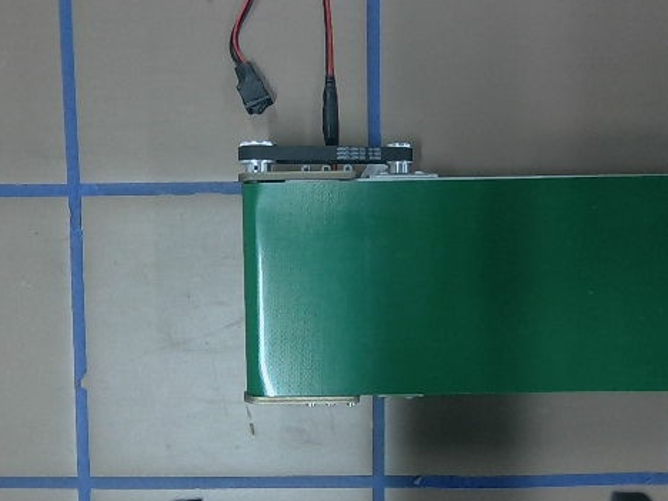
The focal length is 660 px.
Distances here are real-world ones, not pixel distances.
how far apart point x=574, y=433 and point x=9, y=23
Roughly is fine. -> 22 inches
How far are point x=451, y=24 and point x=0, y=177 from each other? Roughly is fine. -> 15 inches
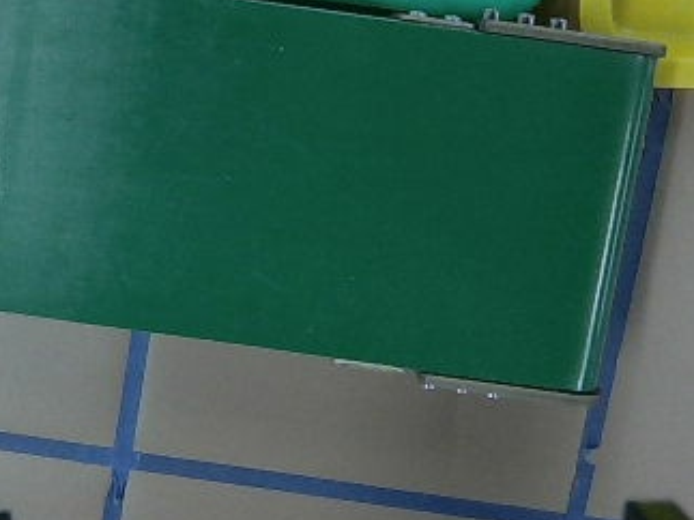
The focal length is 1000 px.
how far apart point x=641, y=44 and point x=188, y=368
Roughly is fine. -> 11 inches
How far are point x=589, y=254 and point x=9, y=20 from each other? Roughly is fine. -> 11 inches
